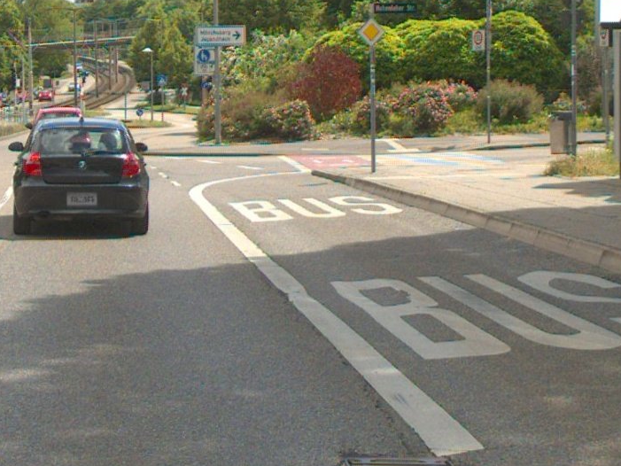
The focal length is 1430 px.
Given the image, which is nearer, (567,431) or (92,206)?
(567,431)

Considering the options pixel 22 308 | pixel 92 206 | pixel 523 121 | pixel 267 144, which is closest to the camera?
pixel 22 308

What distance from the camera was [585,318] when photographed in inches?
414

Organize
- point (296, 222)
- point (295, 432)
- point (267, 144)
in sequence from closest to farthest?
point (295, 432)
point (296, 222)
point (267, 144)

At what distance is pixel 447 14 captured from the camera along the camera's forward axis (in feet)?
218

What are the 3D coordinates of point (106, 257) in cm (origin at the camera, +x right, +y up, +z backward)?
(-215, -25, -1508)

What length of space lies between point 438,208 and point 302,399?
12.2m

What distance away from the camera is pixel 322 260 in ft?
48.4

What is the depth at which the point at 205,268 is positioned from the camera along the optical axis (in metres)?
14.0

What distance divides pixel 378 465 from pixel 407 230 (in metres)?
10.6

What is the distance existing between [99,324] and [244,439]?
3.57 meters

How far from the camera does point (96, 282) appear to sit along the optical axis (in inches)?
506

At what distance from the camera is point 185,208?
2202cm

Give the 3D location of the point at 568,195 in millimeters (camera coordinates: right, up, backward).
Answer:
(3404, 488, -19474)

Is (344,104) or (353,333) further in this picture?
(344,104)

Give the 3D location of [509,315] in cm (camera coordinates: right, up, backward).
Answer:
(144, -56, -1068)

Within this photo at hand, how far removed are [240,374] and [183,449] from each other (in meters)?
1.89

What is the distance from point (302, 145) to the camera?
41784 mm

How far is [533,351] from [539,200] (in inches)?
387

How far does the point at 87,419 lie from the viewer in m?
7.26

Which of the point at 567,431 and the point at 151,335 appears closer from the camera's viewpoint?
the point at 567,431

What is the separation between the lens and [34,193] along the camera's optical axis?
1675 cm

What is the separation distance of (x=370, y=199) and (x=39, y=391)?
14745 mm
